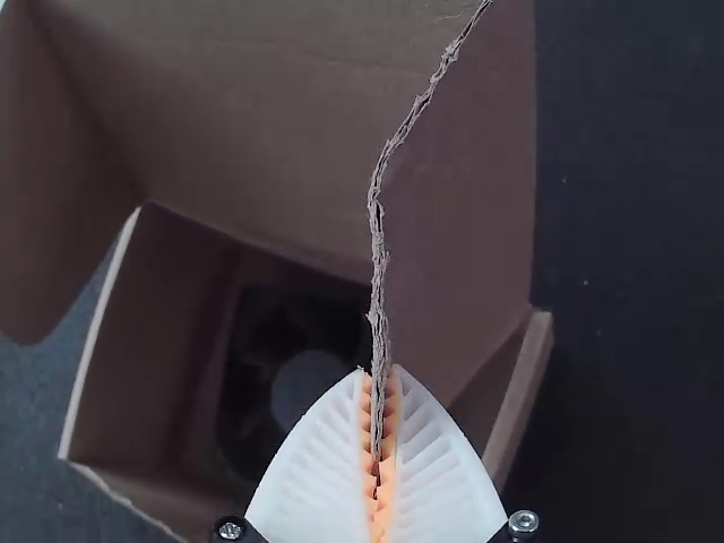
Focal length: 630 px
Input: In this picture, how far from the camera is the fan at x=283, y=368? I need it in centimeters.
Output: 30.1 centimeters
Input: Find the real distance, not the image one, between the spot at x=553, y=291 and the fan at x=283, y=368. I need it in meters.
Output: 0.134 meters
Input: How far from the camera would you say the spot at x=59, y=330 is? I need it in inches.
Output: 14.4 inches
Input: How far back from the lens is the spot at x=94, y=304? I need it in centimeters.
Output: 36.0 centimeters
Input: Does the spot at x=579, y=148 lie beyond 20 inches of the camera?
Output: No
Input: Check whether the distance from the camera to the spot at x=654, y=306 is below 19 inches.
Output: Yes
